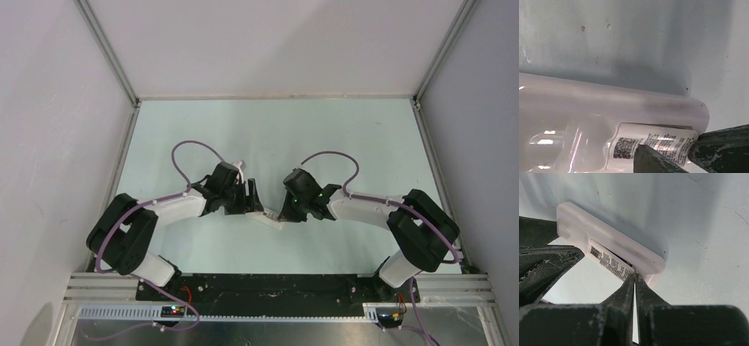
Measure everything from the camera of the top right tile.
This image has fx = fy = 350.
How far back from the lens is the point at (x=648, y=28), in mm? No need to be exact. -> 185 millimetres
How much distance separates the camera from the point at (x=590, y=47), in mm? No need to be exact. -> 164 millimetres
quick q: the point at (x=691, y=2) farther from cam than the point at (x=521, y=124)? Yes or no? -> Yes
